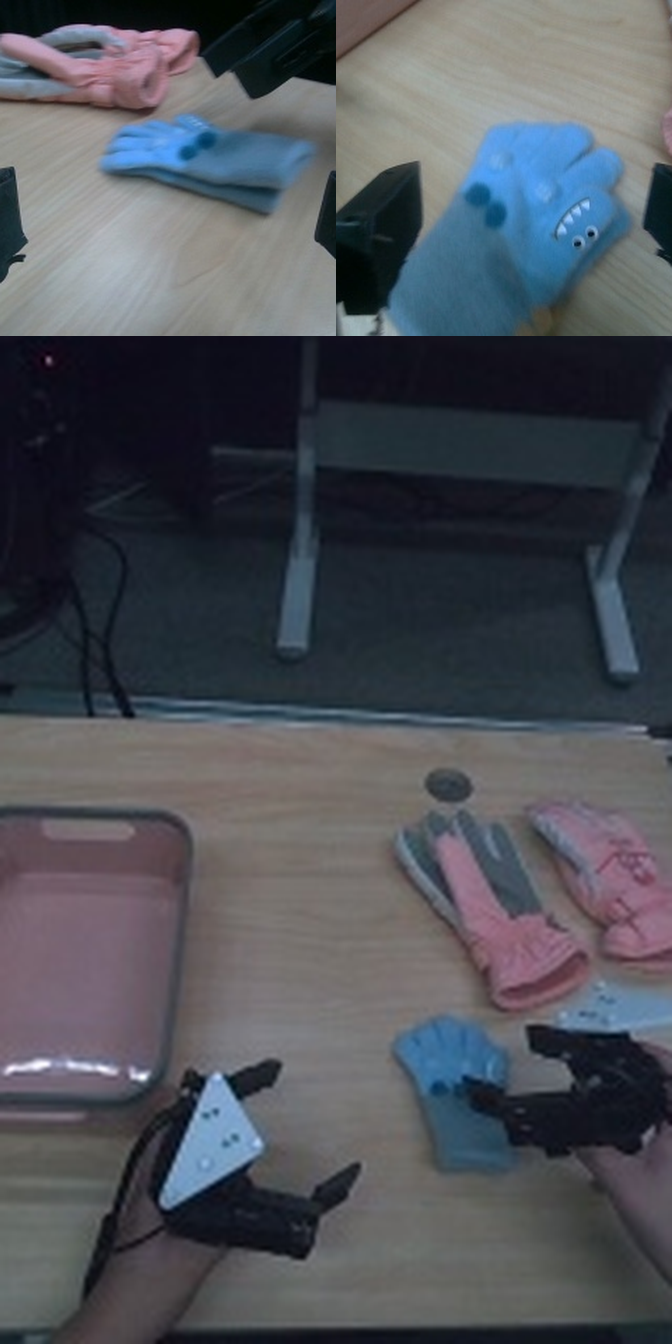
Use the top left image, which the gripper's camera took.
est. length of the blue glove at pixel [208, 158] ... 5.3 inches
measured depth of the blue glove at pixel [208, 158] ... 8.1 inches
